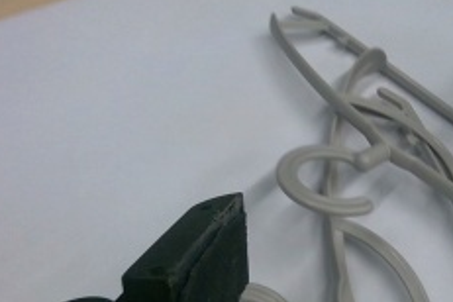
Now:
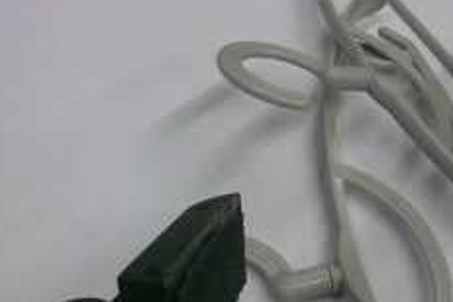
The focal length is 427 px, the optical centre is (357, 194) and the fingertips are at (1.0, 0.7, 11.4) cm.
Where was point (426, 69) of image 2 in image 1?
[420, 121]
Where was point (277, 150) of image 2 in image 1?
[285, 205]
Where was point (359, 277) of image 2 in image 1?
out of view
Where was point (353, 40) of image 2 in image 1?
[352, 107]
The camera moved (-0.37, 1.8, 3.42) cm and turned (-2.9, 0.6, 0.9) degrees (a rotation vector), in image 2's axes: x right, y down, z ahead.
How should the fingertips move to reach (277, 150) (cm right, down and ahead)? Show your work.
Match in image 1: (285, 205)
Lens distortion: small
Corrected for the turn = (285, 205) rotated by (2.9, -0.6, -0.9) degrees = (280, 185)
Shift in y = 185 − 150 = 35 px
Pixels from centre = 185 − 194 = -9 px
Depth = (focal length × move down − pixels from centre × move ahead) / shift = (427 × 1.8 − (-9) × 3.42) / 35 = (768.6 − (-30.78)) / 35 = 799.38 / 35 = 22.8 cm
Right of the camera = (x − centre x) × depth / focal length = (277 − 357) × 22.8 / 427 = -4.3 cm
Down from the camera = (y − centre y) × depth / focal length = (150 − 194) × 22.8 / 427 = -2.3 cm
Offset = (right, down, depth) − fingertips = (-4.3, -2.3, 22.8) − (1.0, 0.7, 11.4) = (-5.3, -3.0, 11.4) cm
Between the fingers? no
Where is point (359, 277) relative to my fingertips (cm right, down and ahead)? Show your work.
Match in image 1: out of view, so can't triangulate
Depth by eye ≈ 19.4 cm
Right of the camera = (x − centre x) × depth / focal length = (359 − 357) × 19.4 / 427 = 0.1 cm
Down from the camera = (y − centre y) × depth / focal length = (277 − 194) × 19.4 / 427 = 3.8 cm
Offset = (right, down, depth) − fingertips = (0.1, 3.8, 19.4) − (1.0, 0.7, 11.4) = (-0.9, 3.1, 8.0) cm
Between the fingers? no
